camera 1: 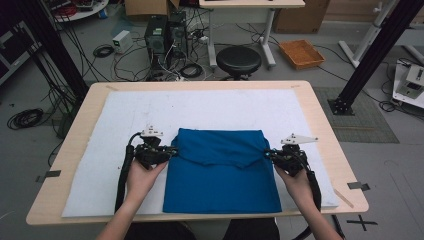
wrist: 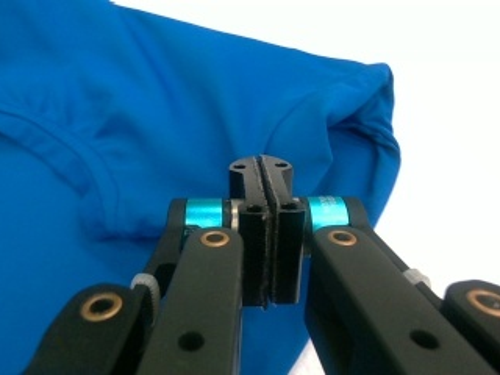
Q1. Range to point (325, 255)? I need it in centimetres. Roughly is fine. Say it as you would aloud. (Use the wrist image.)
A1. Seven centimetres.

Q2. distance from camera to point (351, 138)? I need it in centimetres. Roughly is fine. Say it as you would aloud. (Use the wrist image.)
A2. Nineteen centimetres.

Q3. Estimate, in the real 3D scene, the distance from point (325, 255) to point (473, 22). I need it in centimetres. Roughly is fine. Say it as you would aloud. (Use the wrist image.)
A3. Twenty-three centimetres.

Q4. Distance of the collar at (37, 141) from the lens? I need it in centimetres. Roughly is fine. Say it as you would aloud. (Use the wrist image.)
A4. Eighteen centimetres.

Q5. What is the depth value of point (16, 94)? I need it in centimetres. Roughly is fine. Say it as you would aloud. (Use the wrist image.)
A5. Twenty centimetres.

